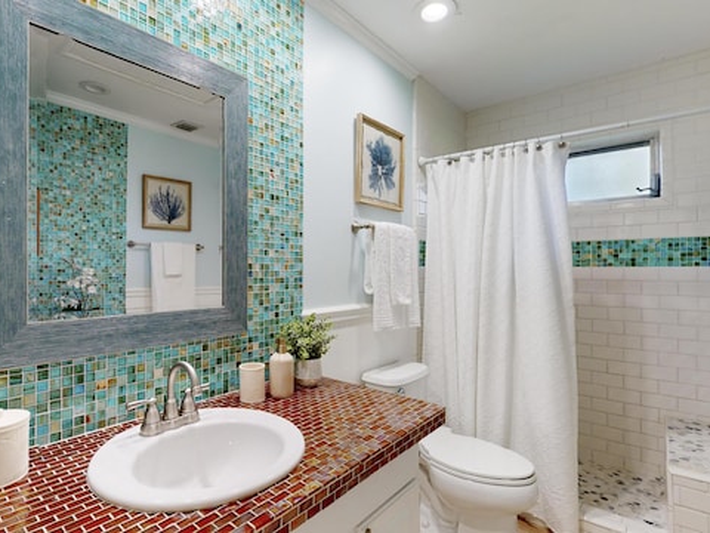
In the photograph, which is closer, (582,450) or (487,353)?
(487,353)

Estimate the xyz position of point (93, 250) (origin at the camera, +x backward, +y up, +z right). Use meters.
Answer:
(-1.00, 0.04, -0.67)

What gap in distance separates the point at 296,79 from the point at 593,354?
2349 mm

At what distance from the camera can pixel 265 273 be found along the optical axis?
4.88ft

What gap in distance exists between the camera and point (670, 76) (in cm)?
252

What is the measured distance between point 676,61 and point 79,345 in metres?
3.18

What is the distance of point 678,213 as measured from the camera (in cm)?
246

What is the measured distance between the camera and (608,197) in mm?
2719

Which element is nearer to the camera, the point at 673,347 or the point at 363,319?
the point at 363,319

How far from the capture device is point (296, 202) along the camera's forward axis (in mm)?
1630

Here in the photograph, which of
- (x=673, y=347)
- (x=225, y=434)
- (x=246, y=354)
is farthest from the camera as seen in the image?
(x=673, y=347)

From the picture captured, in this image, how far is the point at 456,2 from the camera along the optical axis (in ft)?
6.10

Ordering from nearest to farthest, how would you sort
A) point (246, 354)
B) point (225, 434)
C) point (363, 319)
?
1. point (225, 434)
2. point (246, 354)
3. point (363, 319)

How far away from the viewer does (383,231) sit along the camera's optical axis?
2.01m

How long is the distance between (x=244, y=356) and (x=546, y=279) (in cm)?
140

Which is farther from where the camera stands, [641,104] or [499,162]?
[641,104]

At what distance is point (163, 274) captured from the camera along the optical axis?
45.7 inches

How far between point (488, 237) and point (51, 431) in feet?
6.28

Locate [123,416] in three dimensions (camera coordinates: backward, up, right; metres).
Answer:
(-1.07, -0.41, -0.63)

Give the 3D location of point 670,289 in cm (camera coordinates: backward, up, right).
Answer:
(-249, -13, 172)

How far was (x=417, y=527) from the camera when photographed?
4.24 feet

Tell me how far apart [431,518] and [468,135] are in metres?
2.51

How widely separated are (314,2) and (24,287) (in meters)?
1.55
